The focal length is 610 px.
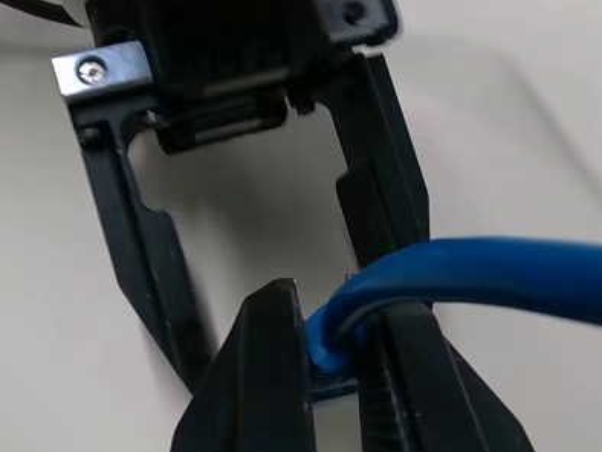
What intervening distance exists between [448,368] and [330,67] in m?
0.089

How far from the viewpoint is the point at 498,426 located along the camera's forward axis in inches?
2.62

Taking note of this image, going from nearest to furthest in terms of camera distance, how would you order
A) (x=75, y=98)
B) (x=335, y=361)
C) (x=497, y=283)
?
(x=497, y=283) → (x=335, y=361) → (x=75, y=98)

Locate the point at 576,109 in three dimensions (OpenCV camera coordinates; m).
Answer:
(0.099, -0.042, 0.224)

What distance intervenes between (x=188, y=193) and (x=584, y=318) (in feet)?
0.464

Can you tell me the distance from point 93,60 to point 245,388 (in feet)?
0.267

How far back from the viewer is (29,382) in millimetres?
144

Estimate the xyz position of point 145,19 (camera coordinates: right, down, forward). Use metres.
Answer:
(-0.031, -0.041, 0.118)

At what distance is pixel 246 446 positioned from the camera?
0.061m

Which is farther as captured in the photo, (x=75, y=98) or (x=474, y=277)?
(x=75, y=98)

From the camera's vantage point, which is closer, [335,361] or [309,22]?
[335,361]

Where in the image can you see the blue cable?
(544, 277)

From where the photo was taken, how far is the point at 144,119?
0.421 feet

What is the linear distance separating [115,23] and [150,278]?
55 millimetres

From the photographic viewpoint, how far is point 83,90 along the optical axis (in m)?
0.117

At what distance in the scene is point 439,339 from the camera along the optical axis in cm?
7.5

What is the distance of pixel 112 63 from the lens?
0.119 m

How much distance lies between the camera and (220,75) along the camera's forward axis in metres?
0.123
